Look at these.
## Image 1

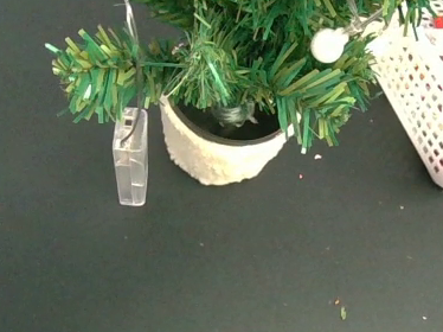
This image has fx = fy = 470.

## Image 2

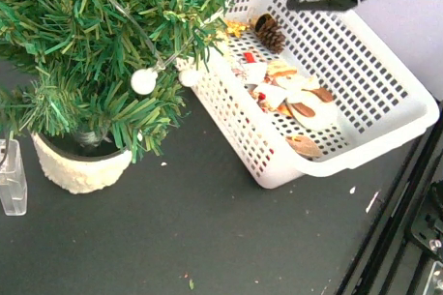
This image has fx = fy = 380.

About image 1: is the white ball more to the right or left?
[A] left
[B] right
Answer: B
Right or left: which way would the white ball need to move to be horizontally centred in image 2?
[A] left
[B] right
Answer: B
